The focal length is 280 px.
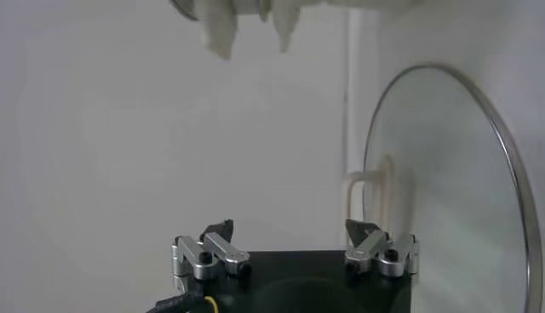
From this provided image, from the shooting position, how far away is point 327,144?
561 mm

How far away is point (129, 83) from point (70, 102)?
125mm

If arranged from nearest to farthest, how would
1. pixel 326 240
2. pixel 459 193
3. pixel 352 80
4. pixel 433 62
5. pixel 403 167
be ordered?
pixel 459 193
pixel 433 62
pixel 403 167
pixel 352 80
pixel 326 240

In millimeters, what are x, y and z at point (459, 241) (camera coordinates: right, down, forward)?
(143, 64, 216)

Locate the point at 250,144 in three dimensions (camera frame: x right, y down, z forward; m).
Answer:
(-0.049, -0.030, 0.562)

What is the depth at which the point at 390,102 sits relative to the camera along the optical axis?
333 millimetres

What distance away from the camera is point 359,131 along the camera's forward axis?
0.47 metres

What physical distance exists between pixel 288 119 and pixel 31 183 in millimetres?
549

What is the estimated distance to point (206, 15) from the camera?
0.696 ft

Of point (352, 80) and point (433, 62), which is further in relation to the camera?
point (352, 80)

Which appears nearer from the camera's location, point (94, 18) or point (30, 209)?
point (94, 18)

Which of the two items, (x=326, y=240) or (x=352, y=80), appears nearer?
(x=352, y=80)

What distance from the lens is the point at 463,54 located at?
206mm

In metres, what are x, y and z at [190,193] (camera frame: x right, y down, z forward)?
(-0.175, 0.071, 0.577)

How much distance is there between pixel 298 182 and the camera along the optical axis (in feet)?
1.88

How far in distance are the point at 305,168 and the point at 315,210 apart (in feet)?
0.30

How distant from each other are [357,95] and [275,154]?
0.630 ft

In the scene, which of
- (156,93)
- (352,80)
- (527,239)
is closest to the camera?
(527,239)

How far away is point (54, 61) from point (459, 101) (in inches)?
26.42

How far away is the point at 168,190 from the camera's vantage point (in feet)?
1.89

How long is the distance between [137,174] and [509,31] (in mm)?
596

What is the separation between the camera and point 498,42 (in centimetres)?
17.3

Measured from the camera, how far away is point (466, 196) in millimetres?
207
